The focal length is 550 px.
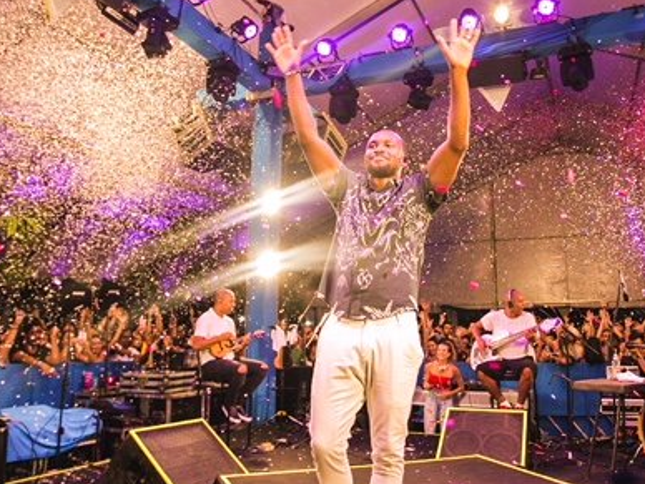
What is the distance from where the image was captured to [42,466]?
20.7 feet

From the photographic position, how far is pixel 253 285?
9.12 metres

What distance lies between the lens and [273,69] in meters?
9.97

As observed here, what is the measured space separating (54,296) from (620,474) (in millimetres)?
11837

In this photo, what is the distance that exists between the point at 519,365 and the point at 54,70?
27.9ft

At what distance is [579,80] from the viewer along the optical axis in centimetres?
807

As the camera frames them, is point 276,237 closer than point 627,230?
Yes

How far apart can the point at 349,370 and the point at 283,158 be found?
8741mm

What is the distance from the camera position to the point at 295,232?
47.6 feet

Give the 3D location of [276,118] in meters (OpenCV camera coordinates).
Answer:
(-0.81, -2.21, 10.05)

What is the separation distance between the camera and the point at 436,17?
10.1 meters

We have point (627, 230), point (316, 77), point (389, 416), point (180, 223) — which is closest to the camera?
point (389, 416)

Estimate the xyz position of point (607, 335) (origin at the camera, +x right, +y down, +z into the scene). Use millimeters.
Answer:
(5148, 1680, 9623)

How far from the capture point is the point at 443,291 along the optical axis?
14.0 meters

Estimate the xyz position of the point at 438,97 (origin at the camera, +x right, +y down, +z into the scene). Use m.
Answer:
(2.62, -3.26, 12.41)

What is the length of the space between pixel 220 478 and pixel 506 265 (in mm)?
10833

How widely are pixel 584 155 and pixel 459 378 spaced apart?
24.0 feet

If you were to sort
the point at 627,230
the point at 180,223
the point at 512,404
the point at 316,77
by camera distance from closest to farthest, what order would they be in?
1. the point at 512,404
2. the point at 316,77
3. the point at 627,230
4. the point at 180,223

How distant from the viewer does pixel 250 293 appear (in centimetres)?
918

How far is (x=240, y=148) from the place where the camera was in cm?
1225

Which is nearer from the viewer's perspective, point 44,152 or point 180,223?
point 44,152

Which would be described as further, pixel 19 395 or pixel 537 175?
pixel 537 175

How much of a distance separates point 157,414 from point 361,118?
326 inches
